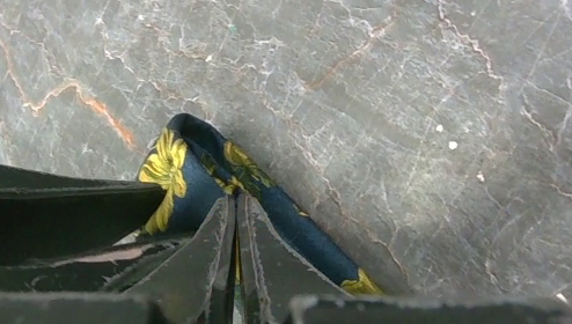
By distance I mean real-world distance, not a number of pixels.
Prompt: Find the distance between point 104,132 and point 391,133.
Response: 16.7 cm

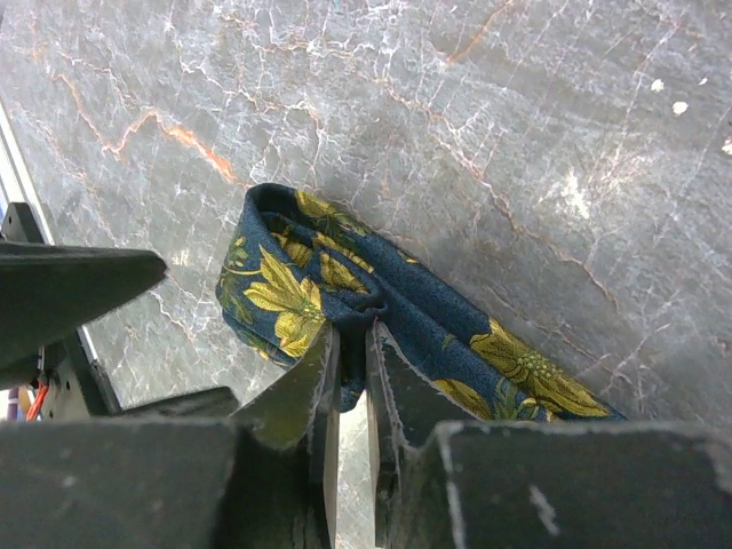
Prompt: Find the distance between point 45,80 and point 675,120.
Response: 37.2 cm

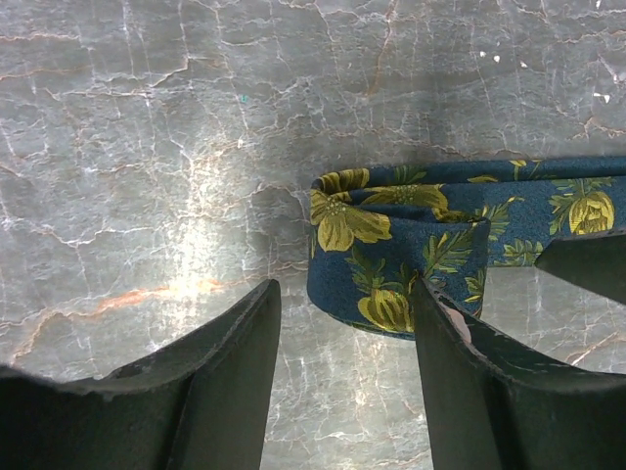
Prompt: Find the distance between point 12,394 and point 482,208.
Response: 17.9 cm

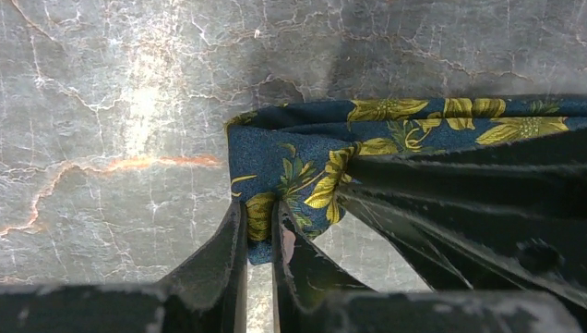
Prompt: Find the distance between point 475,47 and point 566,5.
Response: 4.3 cm

